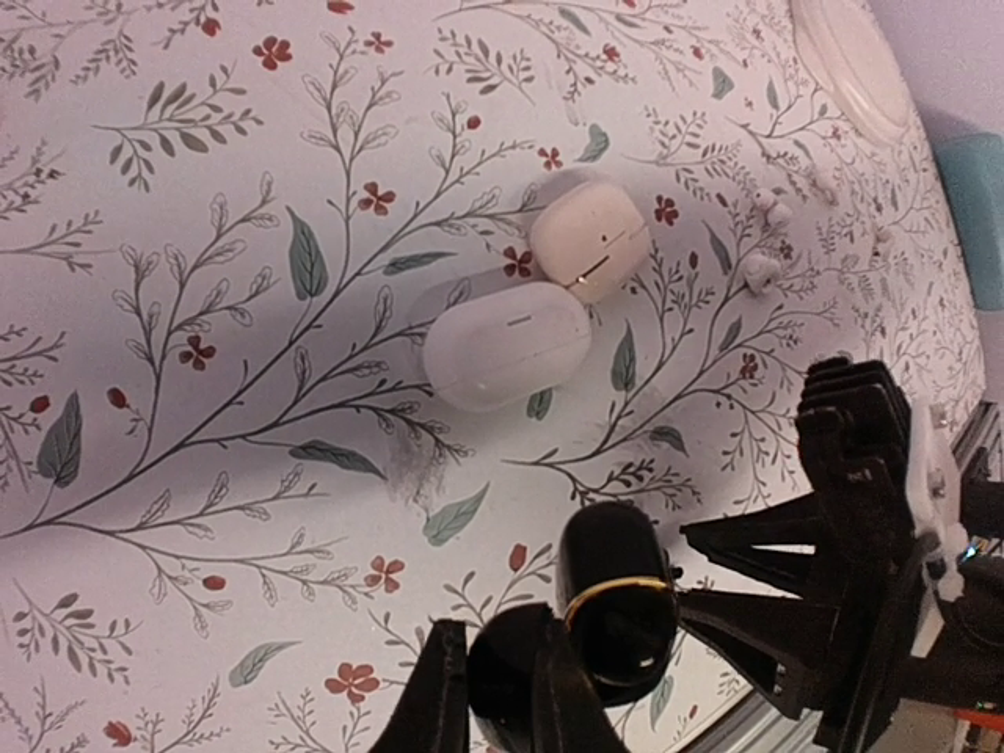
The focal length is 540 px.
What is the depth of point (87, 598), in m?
0.14
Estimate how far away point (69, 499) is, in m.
0.14
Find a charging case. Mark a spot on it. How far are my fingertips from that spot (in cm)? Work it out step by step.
Where the fingertips would meet: pixel (499, 640), depth ≈ 9.4 cm
Charging case: pixel (504, 345), depth ≈ 18.4 cm
Ahead = object depth − fingertip depth = 18.4 − 9.4 = 9.0 cm
Right of the fingertips ≈ 0.2 cm
Down from the fingertips ≈ -6.0 cm
Straight-line distance = √(ahead² + right² + down²) = √(9.0² + 0.2² + (-6.0)²) = 10.8 cm
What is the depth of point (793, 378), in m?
0.29
